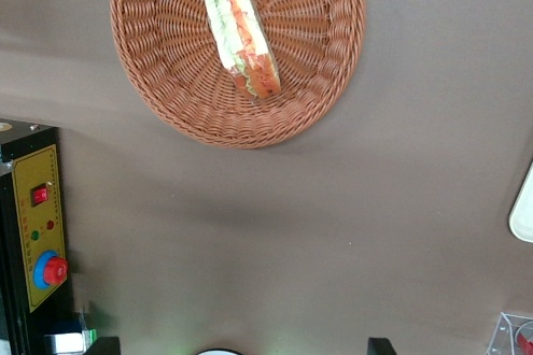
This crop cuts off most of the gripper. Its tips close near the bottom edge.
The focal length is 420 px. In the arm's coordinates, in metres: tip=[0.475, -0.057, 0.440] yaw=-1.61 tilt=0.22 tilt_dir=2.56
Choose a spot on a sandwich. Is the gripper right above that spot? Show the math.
Sandwich: pixel (240, 32)
Where the gripper would land: (304, 136)
Offset right in the picture ≈ -0.061 m
Offset up in the picture ≈ 0.128 m
Picture right, in the arm's axes = (cos(yaw), sin(yaw)) = (cos(-1.61), sin(-1.61)) = (-0.039, -0.999)
Picture up, in the arm's axes = (-sin(yaw), cos(yaw)) = (0.999, -0.039)
Move = offset right × picture right + offset up × picture up = -0.061 × (-0.039, -0.999) + 0.128 × (0.999, -0.039) = (0.130, 0.056) m
Target = tip + move = (0.475, -0.057) + (0.130, 0.056) = (0.605, -0.001) m
Length of the move = √(0.130² + 0.056²) = 0.142 m
Lined up (within 0.02 m)? 0.142 ≥ 0.02, so no
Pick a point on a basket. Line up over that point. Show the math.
Basket: pixel (162, 98)
Where the gripper would land: (304, 136)
Offset right in the picture ≈ -0.178 m
Offset up in the picture ≈ 0.056 m
Picture right, in the arm's axes = (cos(yaw), sin(yaw)) = (cos(-1.61), sin(-1.61)) = (-0.039, -0.999)
Picture up, in the arm's axes = (-sin(yaw), cos(yaw)) = (0.999, -0.039)
Move = offset right × picture right + offset up × picture up = -0.178 × (-0.039, -0.999) + 0.056 × (0.999, -0.039) = (0.063, 0.176) m
Target = tip + move = (0.475, -0.057) + (0.063, 0.176) = (0.538, 0.119) m
Length of the move = √(0.063² + 0.176²) = 0.187 m
Lined up before the move (within 0.02 m)? 0.187 ≥ 0.02, so no
